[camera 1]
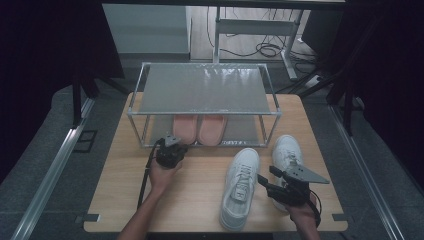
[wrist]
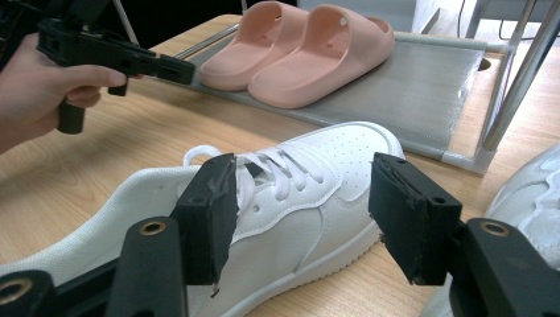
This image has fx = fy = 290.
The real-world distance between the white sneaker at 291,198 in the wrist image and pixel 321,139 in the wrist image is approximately 3.0 inches.
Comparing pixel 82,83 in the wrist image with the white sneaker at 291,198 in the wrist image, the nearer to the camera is the white sneaker at 291,198 in the wrist image.
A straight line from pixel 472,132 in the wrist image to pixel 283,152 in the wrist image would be 8.5 inches long.
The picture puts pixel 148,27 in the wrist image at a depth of 43.3 inches.
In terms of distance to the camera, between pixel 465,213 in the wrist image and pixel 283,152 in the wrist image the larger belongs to pixel 465,213 in the wrist image.
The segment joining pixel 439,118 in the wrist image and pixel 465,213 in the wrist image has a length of 4.8 inches.
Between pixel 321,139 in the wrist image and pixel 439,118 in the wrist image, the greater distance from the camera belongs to pixel 439,118 in the wrist image.
